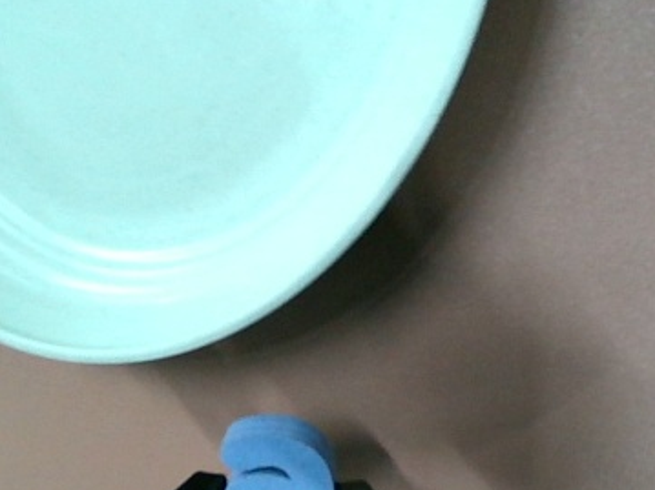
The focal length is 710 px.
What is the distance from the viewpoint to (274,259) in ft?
0.493

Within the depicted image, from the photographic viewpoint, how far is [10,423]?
0.218 m

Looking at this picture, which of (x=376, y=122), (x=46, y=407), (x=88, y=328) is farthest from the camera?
(x=46, y=407)

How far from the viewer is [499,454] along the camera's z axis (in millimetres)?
153

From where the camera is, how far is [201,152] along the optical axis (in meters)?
0.166

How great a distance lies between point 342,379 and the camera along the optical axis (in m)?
0.166

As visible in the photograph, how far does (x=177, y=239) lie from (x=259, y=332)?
3.0 cm

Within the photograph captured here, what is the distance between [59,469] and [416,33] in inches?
6.53

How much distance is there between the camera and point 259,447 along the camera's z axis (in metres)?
0.141

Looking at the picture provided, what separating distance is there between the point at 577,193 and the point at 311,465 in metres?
0.075

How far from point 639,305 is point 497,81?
0.170ft

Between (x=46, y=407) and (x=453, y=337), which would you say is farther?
(x=46, y=407)

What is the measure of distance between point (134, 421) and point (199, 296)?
0.056 metres

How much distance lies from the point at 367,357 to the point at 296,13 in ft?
0.254

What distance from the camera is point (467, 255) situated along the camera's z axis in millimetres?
148

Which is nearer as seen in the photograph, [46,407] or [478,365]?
[478,365]

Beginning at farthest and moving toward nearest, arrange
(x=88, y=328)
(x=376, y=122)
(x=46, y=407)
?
(x=46, y=407) > (x=88, y=328) > (x=376, y=122)

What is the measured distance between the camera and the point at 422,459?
0.161 meters

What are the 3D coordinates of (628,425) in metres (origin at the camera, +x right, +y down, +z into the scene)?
(0.060, 0.036, 0.141)

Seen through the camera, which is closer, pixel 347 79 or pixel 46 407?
pixel 347 79

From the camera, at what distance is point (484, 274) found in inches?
5.81

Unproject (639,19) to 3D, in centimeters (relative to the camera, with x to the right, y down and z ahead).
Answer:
(5.7, -4.1, 12.8)

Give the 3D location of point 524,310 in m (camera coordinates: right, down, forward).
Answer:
(0.041, 0.014, 0.146)
